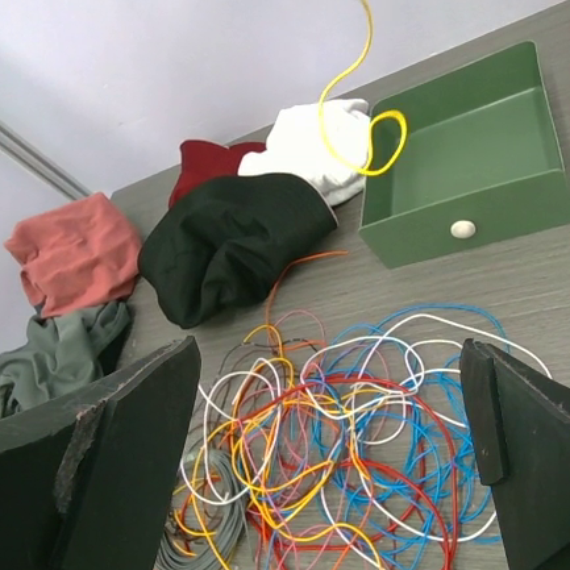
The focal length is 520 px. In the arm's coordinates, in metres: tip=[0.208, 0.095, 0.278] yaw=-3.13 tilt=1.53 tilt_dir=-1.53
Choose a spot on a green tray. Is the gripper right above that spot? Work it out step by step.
Green tray: pixel (478, 163)
Where the gripper would land: (547, 535)
Gap right in the image: about 0.014 m, ignoring height (the point only appears left of the landing spot because of the viewpoint)
Gap up in the image: about 0.356 m
Image right, in the arm's axes = (cos(yaw), sin(yaw)) = (cos(-3.13), sin(-3.13)) = (-1.000, -0.012)
Image up, in the arm's axes = (-sin(yaw), cos(yaw)) = (0.012, -1.000)
Move = gap right * image right + gap up * image up = 0.014 * (-1.000, -0.012) + 0.356 * (0.012, -1.000) = (-0.010, -0.356) m
New position = tip + move = (0.208, 0.095) + (-0.010, -0.356) = (0.198, -0.261) m
Distance to move = sqrt((-0.010)^2 + (-0.356)^2) = 0.356 m
Lined up (within 0.02 m)? 0.356 >= 0.02, so no
